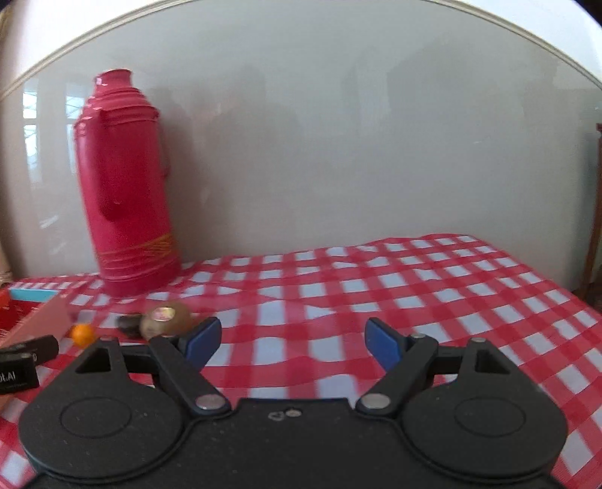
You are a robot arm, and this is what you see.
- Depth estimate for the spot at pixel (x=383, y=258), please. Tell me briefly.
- The depth of the spot at pixel (x=383, y=258) is 43.8 centimeters.
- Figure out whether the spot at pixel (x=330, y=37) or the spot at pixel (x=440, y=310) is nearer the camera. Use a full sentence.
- The nearer to the camera, of the spot at pixel (x=440, y=310) and the spot at pixel (x=330, y=37), is the spot at pixel (x=440, y=310).
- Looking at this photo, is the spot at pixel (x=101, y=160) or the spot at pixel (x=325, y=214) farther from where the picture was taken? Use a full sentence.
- Out of the spot at pixel (x=101, y=160) and the spot at pixel (x=325, y=214), the one further from the camera is the spot at pixel (x=325, y=214).
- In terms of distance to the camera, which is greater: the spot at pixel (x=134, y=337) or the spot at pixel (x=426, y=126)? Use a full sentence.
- Of the spot at pixel (x=134, y=337) and the spot at pixel (x=426, y=126), the one sitting further away is the spot at pixel (x=426, y=126).
